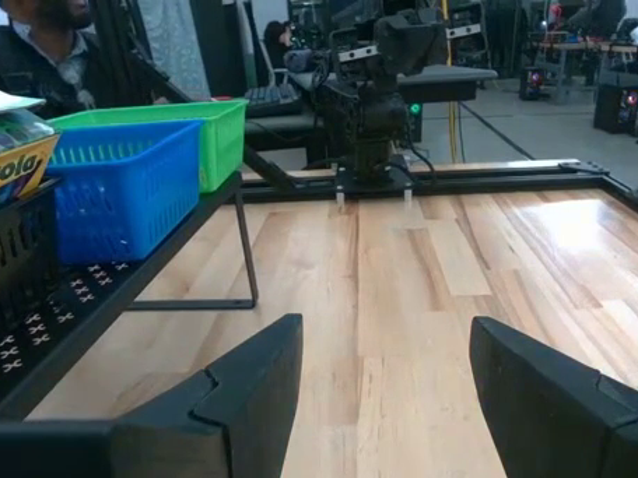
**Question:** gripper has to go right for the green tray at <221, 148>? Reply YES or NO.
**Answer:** NO

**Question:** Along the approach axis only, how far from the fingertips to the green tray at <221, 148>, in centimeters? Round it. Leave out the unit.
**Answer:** 25

